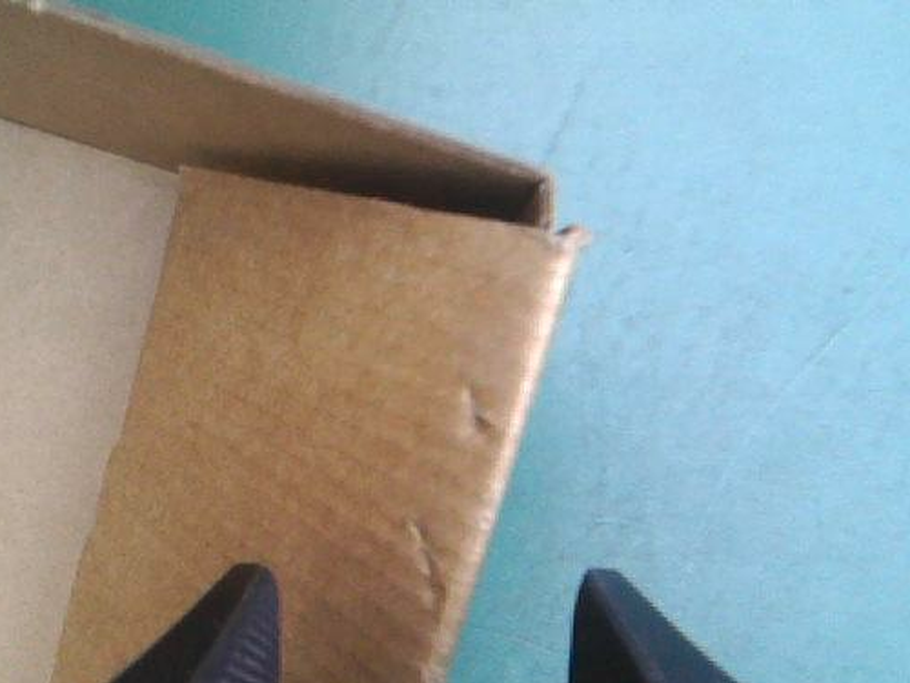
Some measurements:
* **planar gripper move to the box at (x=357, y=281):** Left 11 mm / up 40 mm
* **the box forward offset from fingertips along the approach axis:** 37 mm
